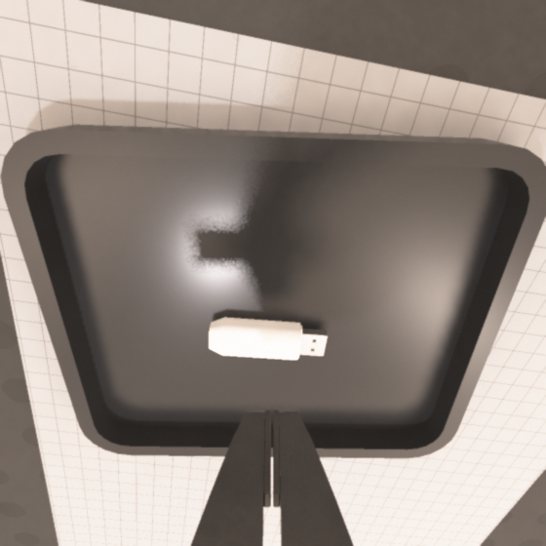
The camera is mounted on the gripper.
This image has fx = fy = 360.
The plug at pixel [265, 338] is at a depth of 15.8 centimeters.
Relative to the camera, pixel [287, 195] sits at a depth of 13.8 centimeters.
From the lens, the tray at pixel [271, 254] is about 15.0 centimeters away.
Depth comparison of pixel [520, 94] and pixel [287, 354]: the farther is pixel [287, 354].
